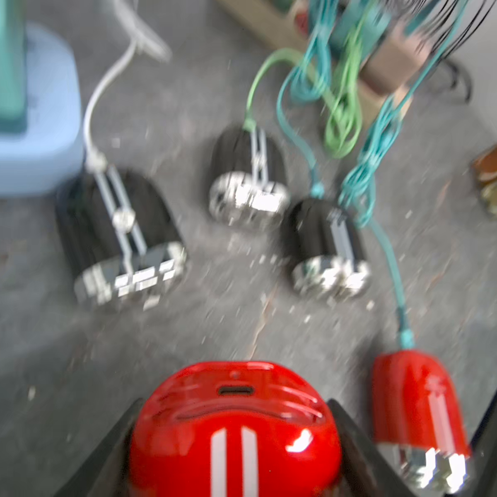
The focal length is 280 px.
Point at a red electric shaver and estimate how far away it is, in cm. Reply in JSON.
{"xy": [235, 435], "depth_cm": 6.1}
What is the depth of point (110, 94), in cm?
20.3
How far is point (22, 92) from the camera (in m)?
0.13
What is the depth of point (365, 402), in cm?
18.5
